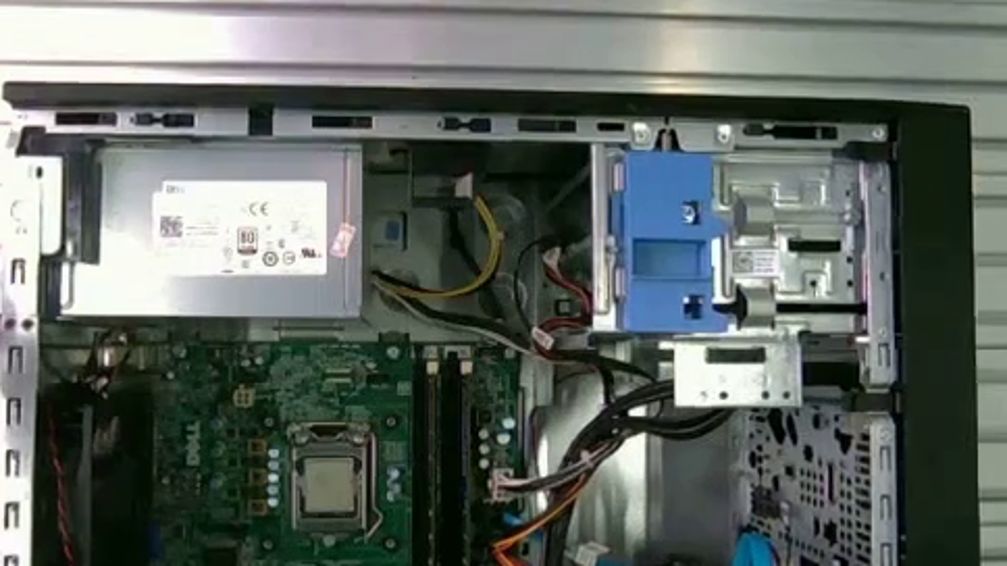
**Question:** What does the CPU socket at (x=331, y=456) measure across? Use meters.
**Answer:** 0.049 m

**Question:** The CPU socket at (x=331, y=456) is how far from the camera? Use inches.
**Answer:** 19.7 in

